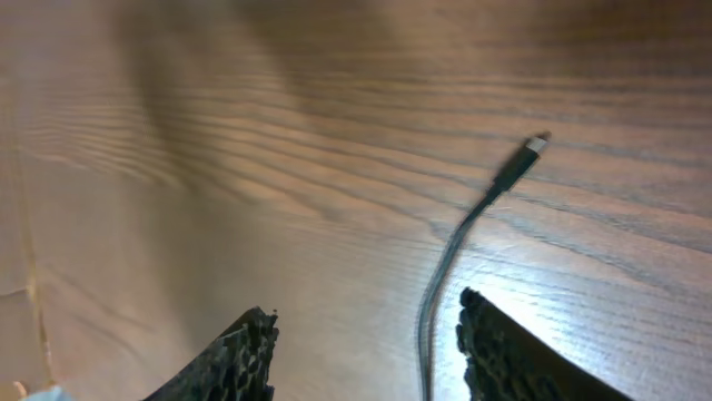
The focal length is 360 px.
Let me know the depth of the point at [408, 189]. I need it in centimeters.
The point at [408, 189] sits about 21.5 cm away.
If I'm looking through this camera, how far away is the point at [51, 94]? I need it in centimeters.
That's 48.6 cm.
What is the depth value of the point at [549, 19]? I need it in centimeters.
Maybe 16.3 cm.
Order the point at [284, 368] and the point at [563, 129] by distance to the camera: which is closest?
The closer one is the point at [563, 129].
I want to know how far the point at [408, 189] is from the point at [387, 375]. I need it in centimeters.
About 13.0 cm.
